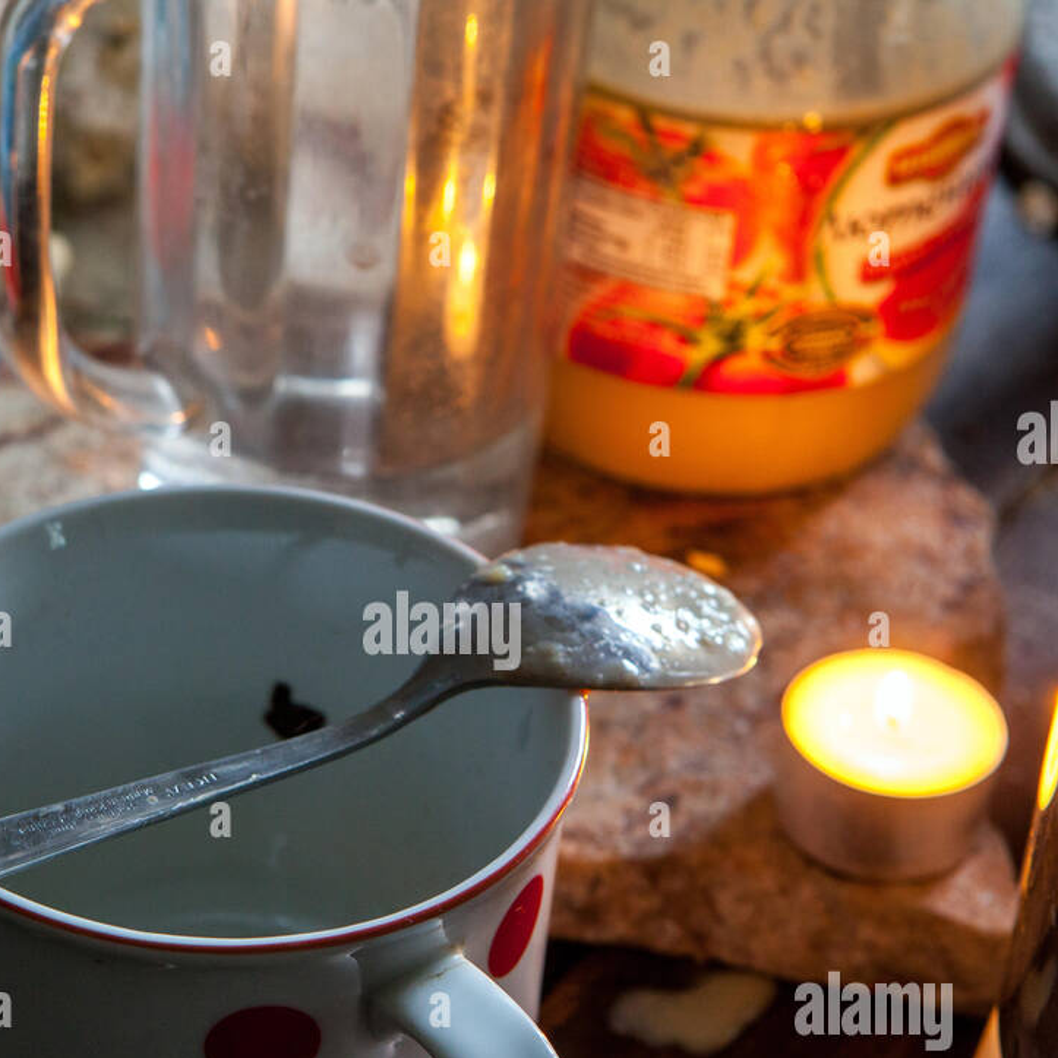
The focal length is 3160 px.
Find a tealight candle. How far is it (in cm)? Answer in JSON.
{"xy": [887, 761], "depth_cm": 50.2}
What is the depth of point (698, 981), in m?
0.502
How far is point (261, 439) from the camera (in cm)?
53.9
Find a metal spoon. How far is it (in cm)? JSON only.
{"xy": [556, 651], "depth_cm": 42.6}
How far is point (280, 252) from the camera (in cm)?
52.0
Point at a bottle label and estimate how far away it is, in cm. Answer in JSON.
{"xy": [771, 245], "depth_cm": 53.4}
